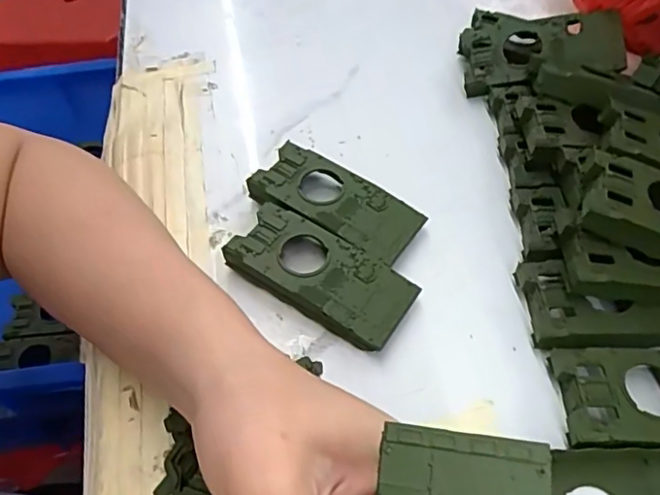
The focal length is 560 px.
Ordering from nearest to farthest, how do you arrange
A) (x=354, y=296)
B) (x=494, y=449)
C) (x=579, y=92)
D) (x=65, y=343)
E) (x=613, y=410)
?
(x=494, y=449)
(x=613, y=410)
(x=354, y=296)
(x=579, y=92)
(x=65, y=343)

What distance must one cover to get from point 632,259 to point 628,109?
9.4 cm

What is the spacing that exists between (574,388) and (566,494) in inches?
1.86

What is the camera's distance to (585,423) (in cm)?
26.0

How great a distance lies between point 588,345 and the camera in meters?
0.28

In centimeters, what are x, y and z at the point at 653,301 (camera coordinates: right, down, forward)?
(16.5, 2.8, 29.5)

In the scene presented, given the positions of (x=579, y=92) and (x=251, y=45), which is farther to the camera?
(x=251, y=45)

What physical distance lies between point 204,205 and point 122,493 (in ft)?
0.58

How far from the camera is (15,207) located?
0.872ft

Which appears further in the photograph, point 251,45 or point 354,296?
point 251,45

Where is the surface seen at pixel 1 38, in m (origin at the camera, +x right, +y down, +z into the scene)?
(-0.595, -0.379, 0.988)

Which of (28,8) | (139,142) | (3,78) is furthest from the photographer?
(28,8)

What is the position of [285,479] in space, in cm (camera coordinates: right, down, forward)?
(-1.3, 6.6, 15.8)

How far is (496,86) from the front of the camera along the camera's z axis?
0.40 metres

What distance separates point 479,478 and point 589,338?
0.526 feet

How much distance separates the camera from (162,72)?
1.471 feet

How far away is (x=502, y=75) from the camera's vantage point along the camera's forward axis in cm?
40.1

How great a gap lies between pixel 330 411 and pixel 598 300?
18.4 cm

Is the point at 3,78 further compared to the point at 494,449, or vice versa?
the point at 3,78

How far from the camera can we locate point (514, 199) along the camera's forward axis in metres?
0.35

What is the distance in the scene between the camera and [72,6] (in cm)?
96.3

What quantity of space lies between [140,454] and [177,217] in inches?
5.81

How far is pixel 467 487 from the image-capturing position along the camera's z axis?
154 millimetres
